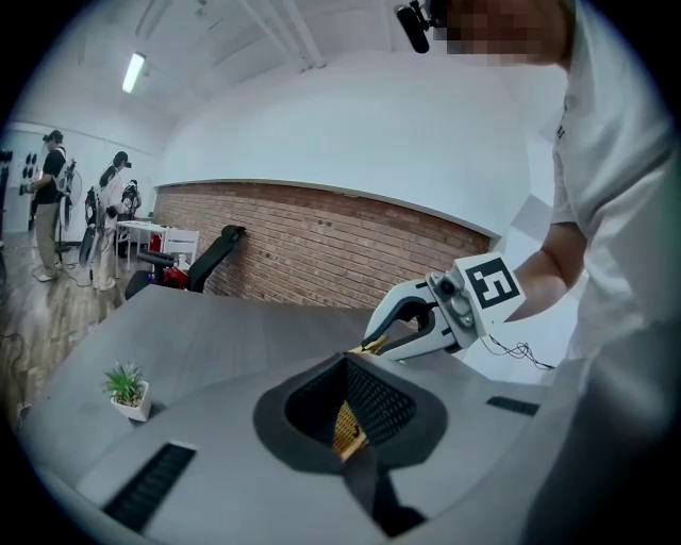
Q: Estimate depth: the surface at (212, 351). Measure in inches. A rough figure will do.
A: That's 12 in.
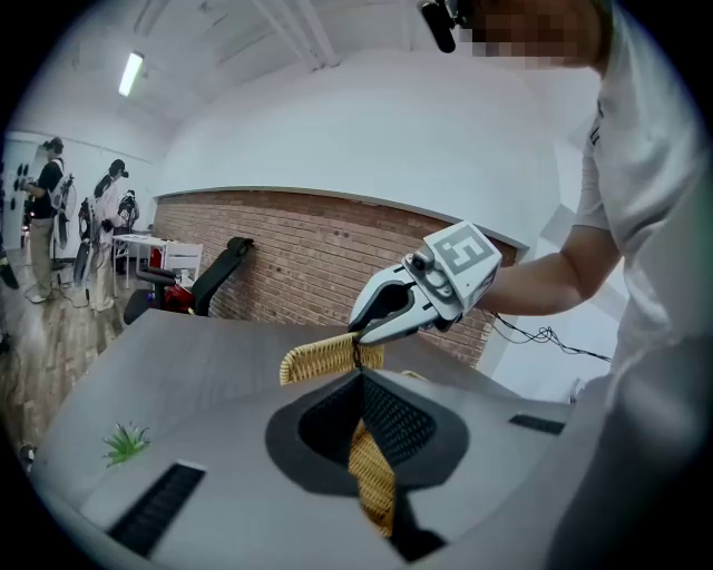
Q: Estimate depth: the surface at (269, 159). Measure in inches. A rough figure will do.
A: That's 40 in.
